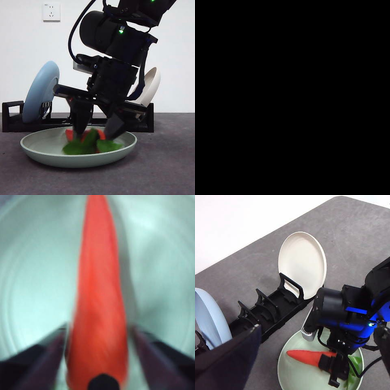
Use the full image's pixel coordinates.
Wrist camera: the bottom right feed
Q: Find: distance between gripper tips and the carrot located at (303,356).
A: 13.3 inches
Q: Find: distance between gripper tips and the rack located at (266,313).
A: 17.3 inches
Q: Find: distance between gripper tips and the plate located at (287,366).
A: 14.1 inches
